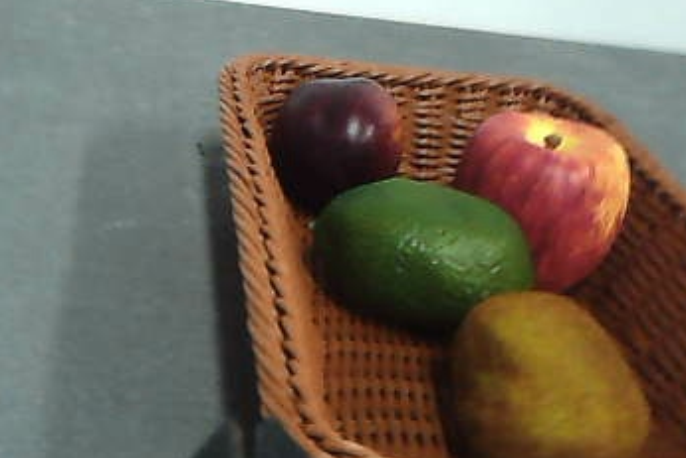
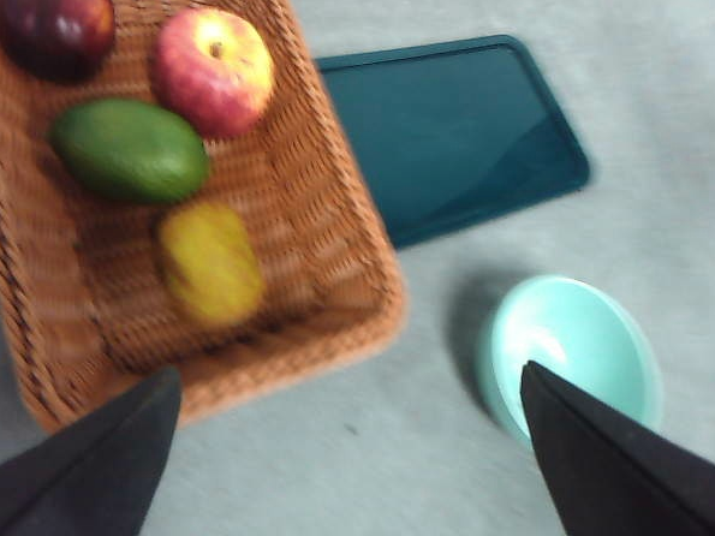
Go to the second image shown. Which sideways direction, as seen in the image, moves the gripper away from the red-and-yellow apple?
right

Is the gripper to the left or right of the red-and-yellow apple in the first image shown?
left

